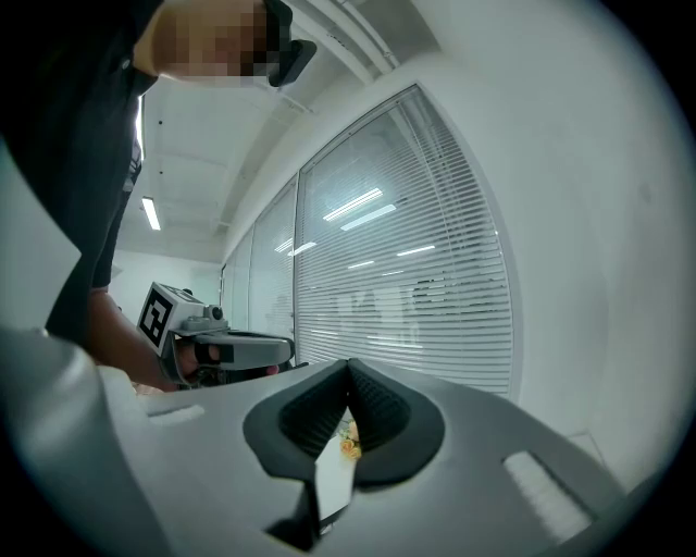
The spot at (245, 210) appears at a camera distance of 270.9 centimetres.
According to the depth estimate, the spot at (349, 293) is 81.5 centimetres from the camera.
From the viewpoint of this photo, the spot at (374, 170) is 79.2 centimetres away.
